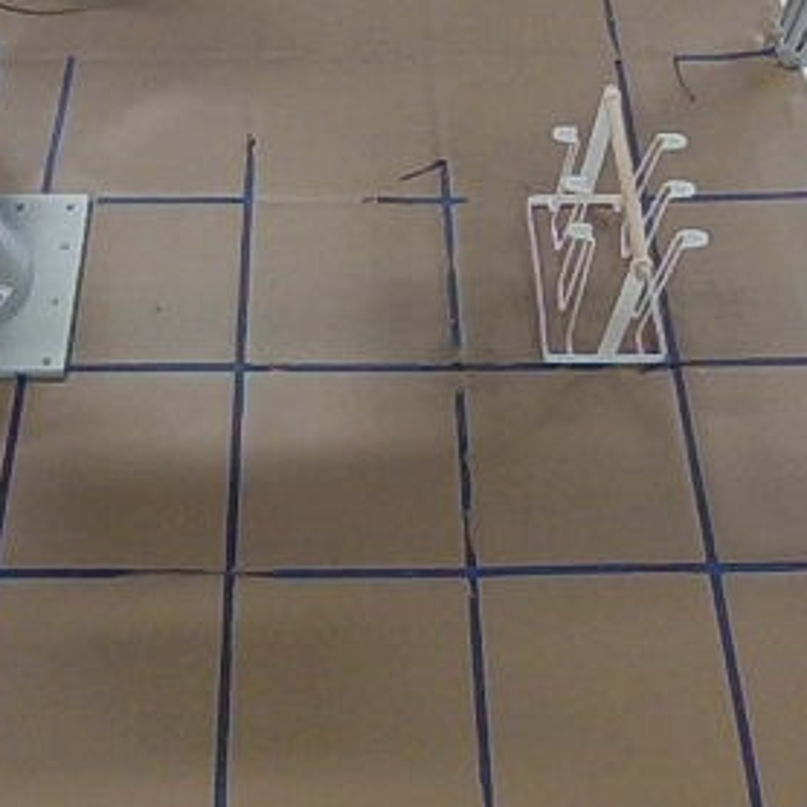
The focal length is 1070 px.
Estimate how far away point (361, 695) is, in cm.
100.2
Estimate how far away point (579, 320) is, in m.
1.21
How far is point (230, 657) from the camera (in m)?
1.02
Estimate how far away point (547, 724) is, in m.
0.99
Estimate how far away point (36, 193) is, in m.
1.29
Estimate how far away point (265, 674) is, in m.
1.01
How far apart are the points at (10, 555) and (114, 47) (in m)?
0.73
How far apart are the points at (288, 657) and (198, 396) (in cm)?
30.7
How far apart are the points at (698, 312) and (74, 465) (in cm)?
71.2
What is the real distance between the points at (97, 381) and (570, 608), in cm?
55.7
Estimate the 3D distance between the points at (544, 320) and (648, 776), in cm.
49.7
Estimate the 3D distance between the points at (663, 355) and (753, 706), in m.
0.39
